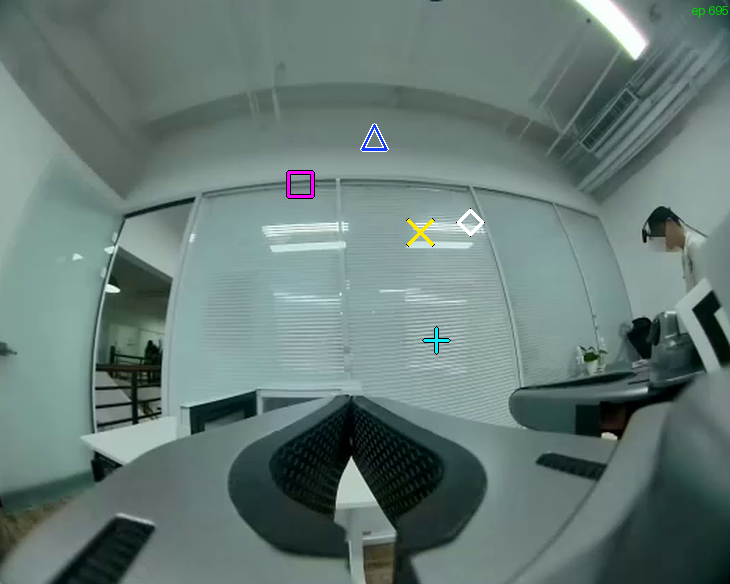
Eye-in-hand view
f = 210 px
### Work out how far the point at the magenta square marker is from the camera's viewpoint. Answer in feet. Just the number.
4.7

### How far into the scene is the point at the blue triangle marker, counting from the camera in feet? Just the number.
5.4

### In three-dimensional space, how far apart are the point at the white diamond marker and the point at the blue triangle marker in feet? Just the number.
3.7

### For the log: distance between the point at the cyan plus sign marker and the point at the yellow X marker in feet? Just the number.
2.4

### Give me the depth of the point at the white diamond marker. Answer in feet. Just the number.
4.8

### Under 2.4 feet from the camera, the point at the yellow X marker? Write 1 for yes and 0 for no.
0

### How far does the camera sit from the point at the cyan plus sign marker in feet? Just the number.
3.8

